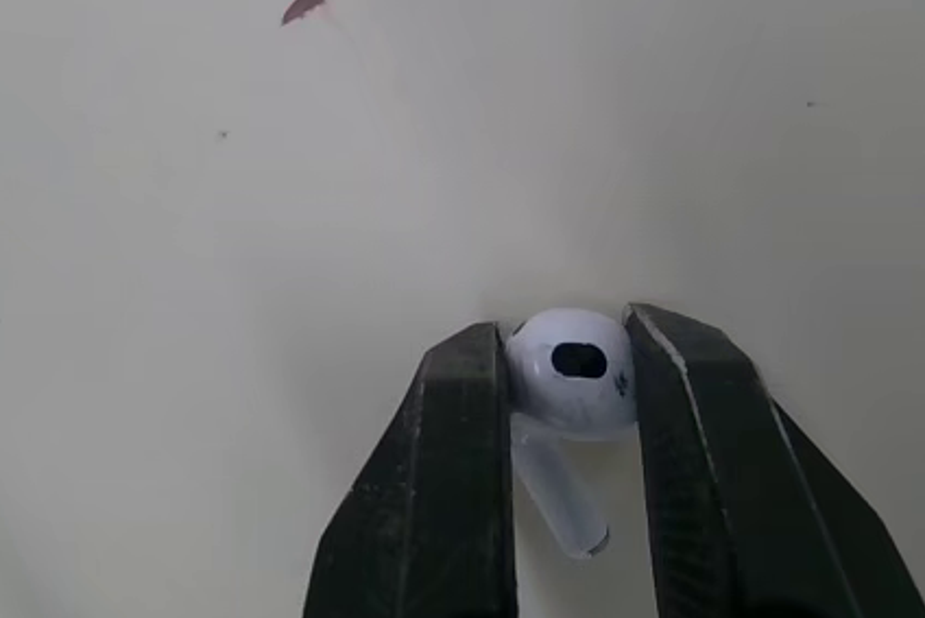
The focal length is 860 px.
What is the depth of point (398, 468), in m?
0.071
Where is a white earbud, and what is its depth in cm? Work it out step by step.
Location: (568, 359)
Endpoints: (565, 312), (582, 556)
Size in the image = sqrt((582 - 565)^2 + (556 - 312)^2) = 245 px
Physical size ≈ 3.0 cm
Depth = focal length * physical size / size in the image = 860 * 3.0 / 245 = 10.5 cm
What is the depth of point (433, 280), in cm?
10.3
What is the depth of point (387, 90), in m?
0.101
